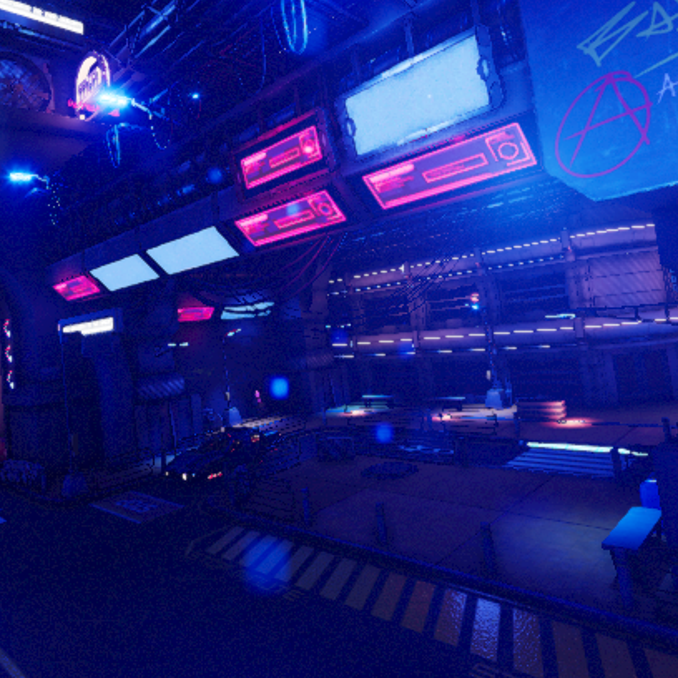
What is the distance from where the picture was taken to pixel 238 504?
18.8 m

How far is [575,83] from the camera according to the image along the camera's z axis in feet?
29.8

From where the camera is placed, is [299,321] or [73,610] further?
[299,321]

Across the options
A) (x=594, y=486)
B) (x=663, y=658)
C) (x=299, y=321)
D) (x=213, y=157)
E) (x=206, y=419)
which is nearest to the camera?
(x=663, y=658)

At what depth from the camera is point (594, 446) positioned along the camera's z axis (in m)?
22.3

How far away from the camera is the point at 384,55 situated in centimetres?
1208

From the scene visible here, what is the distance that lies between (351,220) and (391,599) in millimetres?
8949

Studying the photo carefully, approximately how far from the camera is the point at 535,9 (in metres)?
9.31

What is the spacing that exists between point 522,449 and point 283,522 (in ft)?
37.6

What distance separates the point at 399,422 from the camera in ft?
94.1

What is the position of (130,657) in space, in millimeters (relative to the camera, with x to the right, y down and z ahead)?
(-4134, 6175, 10740)

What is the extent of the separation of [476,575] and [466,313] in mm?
23120

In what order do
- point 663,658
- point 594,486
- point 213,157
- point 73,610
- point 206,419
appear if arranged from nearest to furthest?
point 663,658 → point 73,610 → point 213,157 → point 594,486 → point 206,419

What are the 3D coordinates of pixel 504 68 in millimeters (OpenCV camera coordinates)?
(3141, -5206, 10077)

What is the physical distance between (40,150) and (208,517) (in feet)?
68.9

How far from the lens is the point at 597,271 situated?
29.0m

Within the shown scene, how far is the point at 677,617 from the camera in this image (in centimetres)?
1063

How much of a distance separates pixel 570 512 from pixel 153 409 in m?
19.9

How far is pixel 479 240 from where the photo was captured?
107 ft

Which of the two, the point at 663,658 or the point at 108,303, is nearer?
the point at 663,658

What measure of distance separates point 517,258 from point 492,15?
21.6 metres

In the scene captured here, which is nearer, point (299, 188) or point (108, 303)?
point (299, 188)

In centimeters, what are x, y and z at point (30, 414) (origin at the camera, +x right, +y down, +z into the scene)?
(-1532, 370, 2546)
